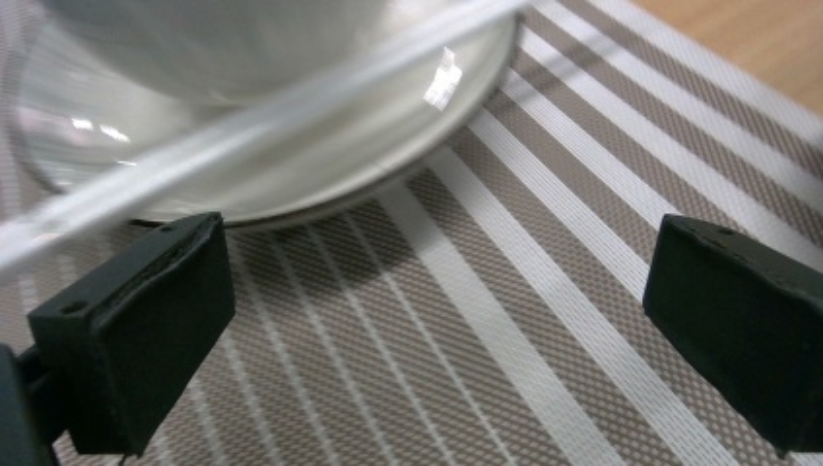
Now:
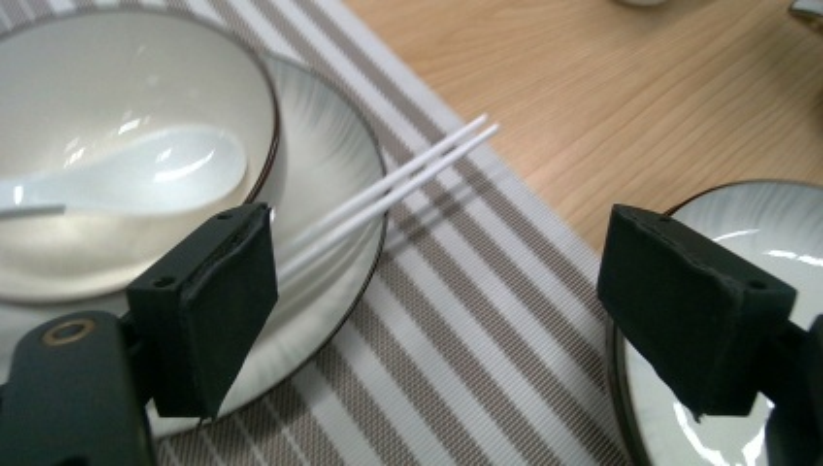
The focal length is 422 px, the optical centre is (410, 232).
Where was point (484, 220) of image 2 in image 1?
[632, 69]
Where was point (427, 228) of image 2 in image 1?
[563, 78]
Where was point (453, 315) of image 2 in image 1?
[599, 164]
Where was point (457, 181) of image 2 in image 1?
[589, 30]
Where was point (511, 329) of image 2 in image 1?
[683, 181]
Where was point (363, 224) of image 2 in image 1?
[488, 40]
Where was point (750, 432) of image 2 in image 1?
out of view
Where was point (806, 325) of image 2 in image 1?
out of view
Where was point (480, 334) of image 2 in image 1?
[639, 186]
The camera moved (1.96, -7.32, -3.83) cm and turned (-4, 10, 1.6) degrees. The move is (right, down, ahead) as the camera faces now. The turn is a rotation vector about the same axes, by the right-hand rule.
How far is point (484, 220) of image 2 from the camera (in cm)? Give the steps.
In image 1: (632, 69)
Lens distortion: small
With the camera's turn undone = (632, 69) rotated by (4, -10, -1.6) degrees = (545, 42)
Shift in y = 42 - 220 = -178 px
Pixels from centre = 42 - 232 = -190 px
Depth = (focal length × move down - pixels from centre × move ahead) / shift = (422 × (-7.32) - (-190) × (-3.83)) / (-178) = (-3089.04 - 727.7) / (-178) = -3816.74 / (-178) = 21.4 cm
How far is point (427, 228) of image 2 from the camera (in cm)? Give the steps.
In image 1: (563, 78)
Lens distortion: small
With the camera's turn undone = (563, 78) rotated by (4, -10, -1.6) degrees = (482, 48)
Shift in y = 48 - 228 = -180 px
Pixels from centre = 48 - 232 = -184 px
Depth = (focal length × move down - pixels from centre × move ahead) / shift = (422 × (-7.32) - (-184) × (-3.83)) / (-180) = (-3089.04 - 704.72) / (-180) = -3793.76 / (-180) = 21.1 cm
